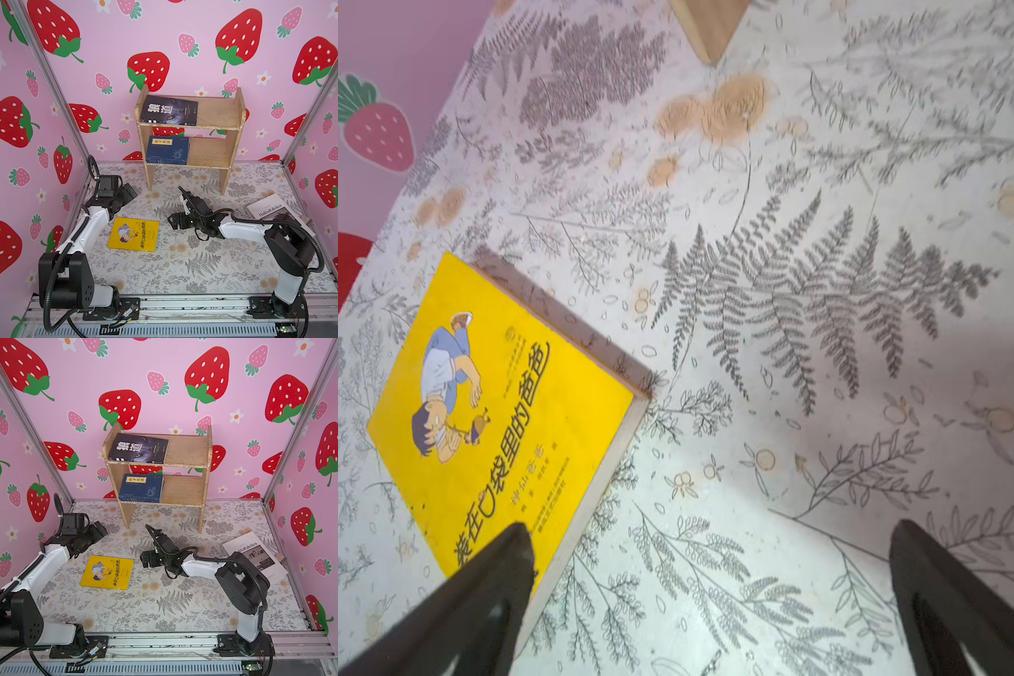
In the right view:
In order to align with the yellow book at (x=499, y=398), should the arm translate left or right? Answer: Left.
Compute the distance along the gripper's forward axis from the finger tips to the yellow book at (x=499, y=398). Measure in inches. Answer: About 4.9 inches.
